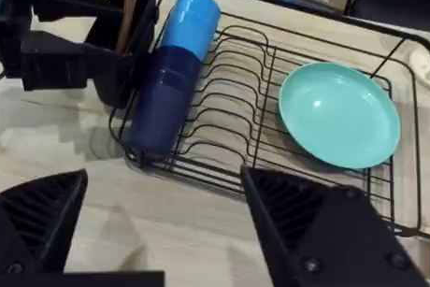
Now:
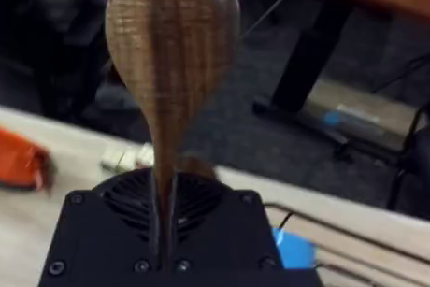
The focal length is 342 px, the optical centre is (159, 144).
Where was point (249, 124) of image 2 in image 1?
hidden
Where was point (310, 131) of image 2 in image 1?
hidden
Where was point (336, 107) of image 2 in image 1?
out of view
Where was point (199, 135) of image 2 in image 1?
hidden
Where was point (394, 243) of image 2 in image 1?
[291, 25]
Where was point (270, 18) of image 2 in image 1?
out of view
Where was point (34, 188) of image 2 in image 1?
out of view
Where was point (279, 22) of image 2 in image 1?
out of view
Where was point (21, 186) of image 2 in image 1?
out of view
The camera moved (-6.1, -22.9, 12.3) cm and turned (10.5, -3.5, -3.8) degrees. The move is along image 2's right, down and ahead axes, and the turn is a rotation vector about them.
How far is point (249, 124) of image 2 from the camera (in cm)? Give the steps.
Match in image 1: hidden, so can't triangulate
Estimated depth: about 177.4 cm
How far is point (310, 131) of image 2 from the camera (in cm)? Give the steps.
Match in image 1: hidden, so can't triangulate
Estimated depth: about 175.7 cm
